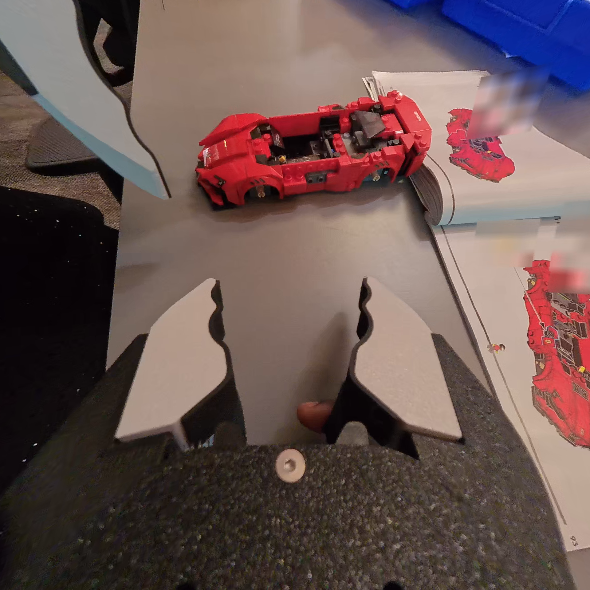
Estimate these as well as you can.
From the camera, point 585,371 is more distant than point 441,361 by 6.8cm.
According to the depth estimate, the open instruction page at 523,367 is 14.7cm from the camera.
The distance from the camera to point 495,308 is 16.0cm.
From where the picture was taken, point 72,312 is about 15.4cm away.
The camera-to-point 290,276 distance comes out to 16.7cm.
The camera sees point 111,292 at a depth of 16.2cm.
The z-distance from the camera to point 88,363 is 14.2cm.
